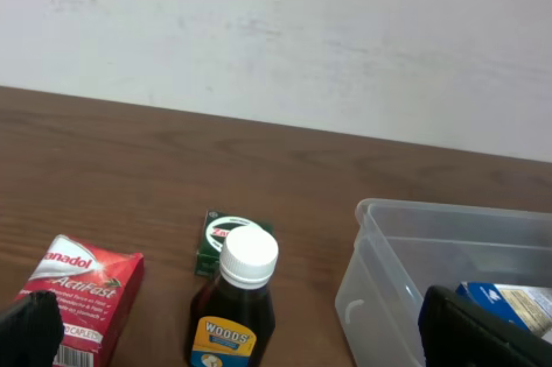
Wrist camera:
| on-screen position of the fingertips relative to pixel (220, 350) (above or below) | above |
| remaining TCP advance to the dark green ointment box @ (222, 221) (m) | 0.219 |
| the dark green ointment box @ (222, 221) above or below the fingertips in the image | above |
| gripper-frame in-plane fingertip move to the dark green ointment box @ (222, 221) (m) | 0.009 left / 0.118 down |
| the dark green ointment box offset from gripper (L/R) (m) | 0.009 left |
